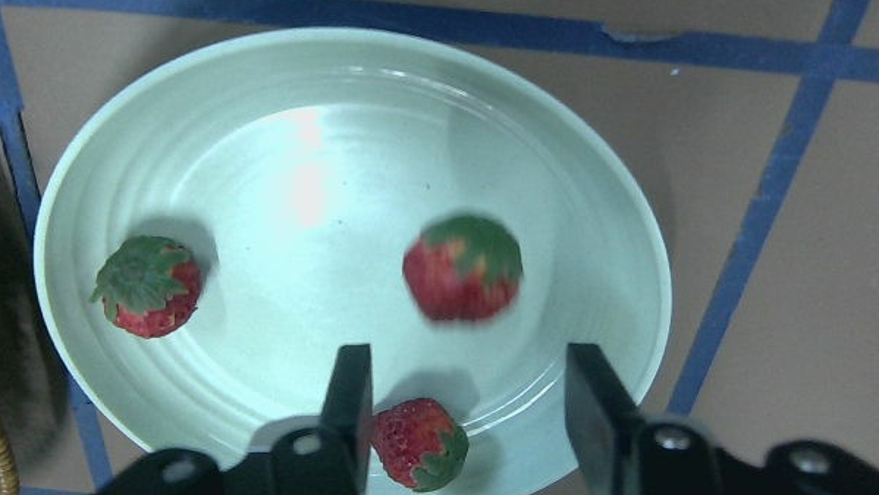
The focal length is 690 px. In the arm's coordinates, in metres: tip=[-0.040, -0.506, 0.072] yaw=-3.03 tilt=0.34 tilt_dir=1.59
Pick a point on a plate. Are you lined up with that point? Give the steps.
Plate: at (294, 153)
Spot straight below the gripper: (468, 246)
Error right in the picture: about -0.052 m
Error up in the picture: about 0.027 m
Picture right, in the arm's axes = (cos(yaw), sin(yaw)) = (cos(-3.03), sin(-3.03)) = (-0.994, -0.111)
Picture up, in the arm's axes = (-sin(yaw), cos(yaw)) = (0.111, -0.994)
Move = error right * picture right + error up * picture up = -0.052 * (-0.994, -0.111) + 0.027 * (0.111, -0.994) = (0.055, -0.021) m
Target = tip + move = (-0.040, -0.506) + (0.055, -0.021) = (0.015, -0.527) m
Distance to move = sqrt(0.055^2 + (-0.021)^2) = 0.059 m
Lined up (within 0.02 m)? 0.059 >= 0.02, so no
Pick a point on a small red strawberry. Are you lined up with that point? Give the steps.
Small red strawberry: at (150, 281)
Spot straight below the gripper: (468, 246)
Error right in the picture: about -0.098 m
Error up in the picture: about -0.008 m
Picture right, in the arm's axes = (cos(yaw), sin(yaw)) = (cos(-3.03), sin(-3.03)) = (-0.994, -0.111)
Picture up, in the arm's axes = (-sin(yaw), cos(yaw)) = (0.111, -0.994)
Move = error right * picture right + error up * picture up = -0.098 * (-0.994, -0.111) + (-0.008) * (0.111, -0.994) = (0.097, 0.019) m
Target = tip + move = (-0.040, -0.506) + (0.097, 0.019) = (0.057, -0.487) m
Distance to move = sqrt(0.097^2 + 0.019^2) = 0.099 m
Lined up (within 0.02 m)? 0.099 >= 0.02, so no
